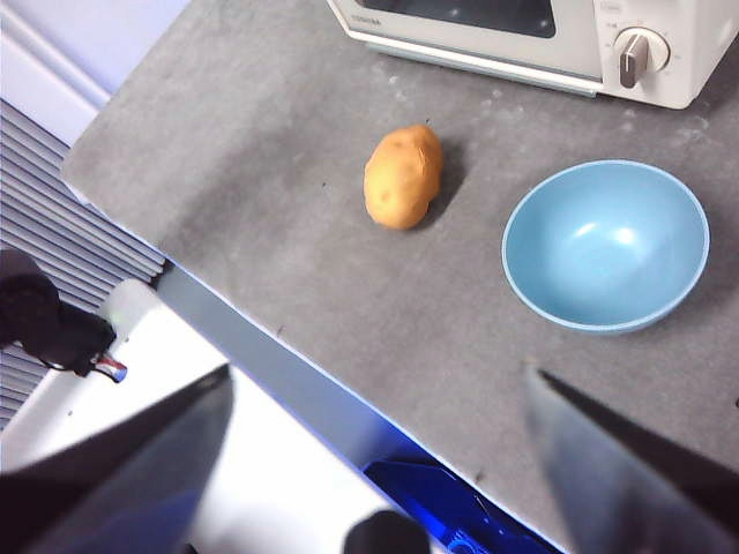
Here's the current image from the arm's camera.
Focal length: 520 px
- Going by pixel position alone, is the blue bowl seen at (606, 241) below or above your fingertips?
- above
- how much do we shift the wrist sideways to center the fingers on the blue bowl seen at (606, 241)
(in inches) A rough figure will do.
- 7 inches right
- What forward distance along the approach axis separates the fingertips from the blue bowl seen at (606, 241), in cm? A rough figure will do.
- 25 centimeters
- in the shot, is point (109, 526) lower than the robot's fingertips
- yes
